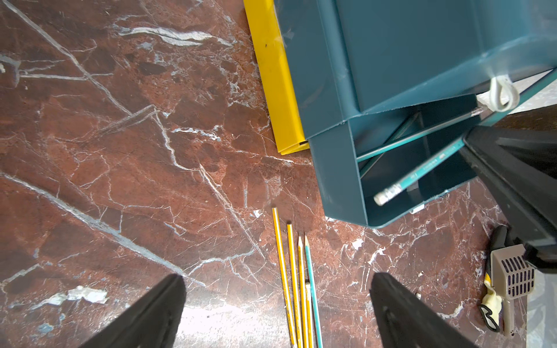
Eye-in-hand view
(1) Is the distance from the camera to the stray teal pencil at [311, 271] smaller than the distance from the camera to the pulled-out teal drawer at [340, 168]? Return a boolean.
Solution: false
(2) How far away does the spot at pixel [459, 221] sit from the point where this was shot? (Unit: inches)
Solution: 16.3 inches
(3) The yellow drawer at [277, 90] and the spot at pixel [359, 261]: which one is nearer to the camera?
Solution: the yellow drawer at [277, 90]
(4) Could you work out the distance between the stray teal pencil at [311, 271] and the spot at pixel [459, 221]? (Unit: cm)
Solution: 36.7 centimeters
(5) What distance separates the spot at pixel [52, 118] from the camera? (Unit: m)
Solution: 0.192 meters
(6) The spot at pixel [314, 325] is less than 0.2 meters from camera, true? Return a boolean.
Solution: false
